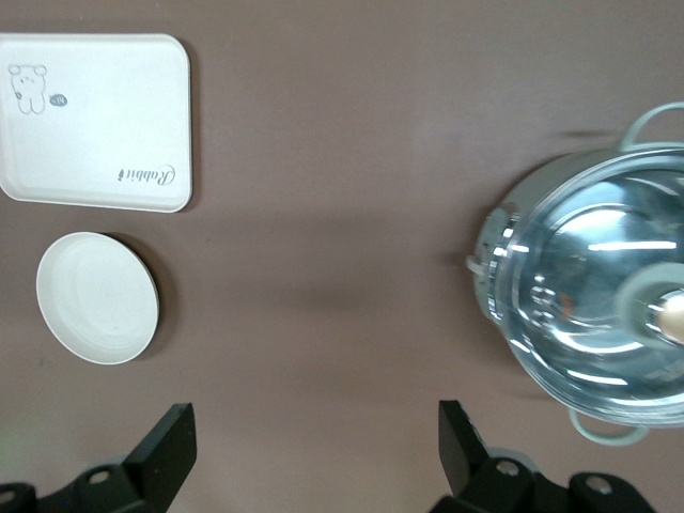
Distance of the surface at (601, 145) from camera < 100cm? (yes/no) Yes
Say which is nearer to the lens: the surface at (204, 493) or the surface at (358, 252). The surface at (358, 252)
From the camera's point of view, is the surface at (268, 53) more than 70cm away? (yes/no) No
